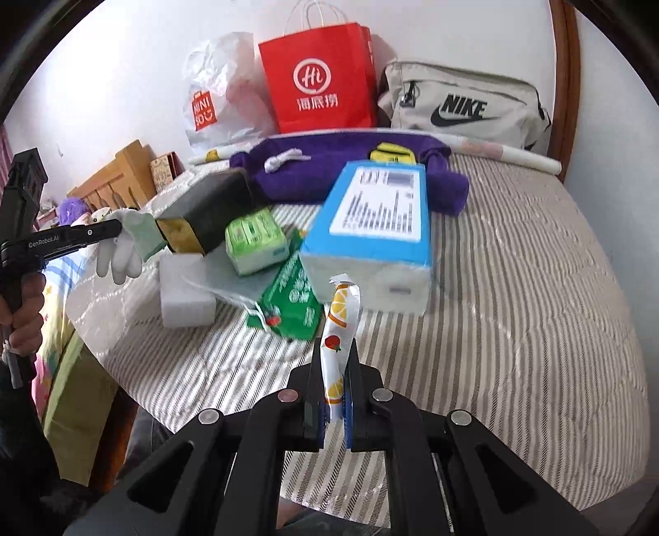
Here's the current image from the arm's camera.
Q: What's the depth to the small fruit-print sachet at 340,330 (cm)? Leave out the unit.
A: 9.7
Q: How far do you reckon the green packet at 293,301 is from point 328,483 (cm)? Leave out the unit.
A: 14.2
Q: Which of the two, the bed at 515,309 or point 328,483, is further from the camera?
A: bed at 515,309
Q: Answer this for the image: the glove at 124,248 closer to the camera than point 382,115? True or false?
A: True.
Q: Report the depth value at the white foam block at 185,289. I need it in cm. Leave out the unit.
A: 20.1
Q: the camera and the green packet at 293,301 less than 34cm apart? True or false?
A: True.
